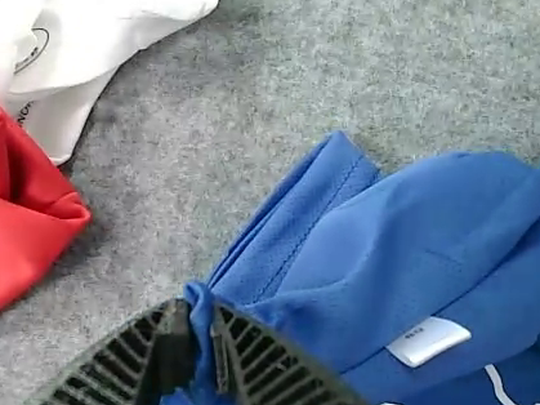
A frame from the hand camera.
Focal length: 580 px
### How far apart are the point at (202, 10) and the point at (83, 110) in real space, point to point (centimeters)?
6.3 centimetres

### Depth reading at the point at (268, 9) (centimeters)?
23.1 centimetres

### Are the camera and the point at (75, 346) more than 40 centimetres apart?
No

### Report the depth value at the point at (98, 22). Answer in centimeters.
21.3 centimetres

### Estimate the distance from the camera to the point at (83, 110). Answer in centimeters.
22.3 centimetres

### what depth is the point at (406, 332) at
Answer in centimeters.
15.4 centimetres

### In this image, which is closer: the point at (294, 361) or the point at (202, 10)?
The point at (294, 361)

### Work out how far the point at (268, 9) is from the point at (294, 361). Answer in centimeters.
16.6 centimetres

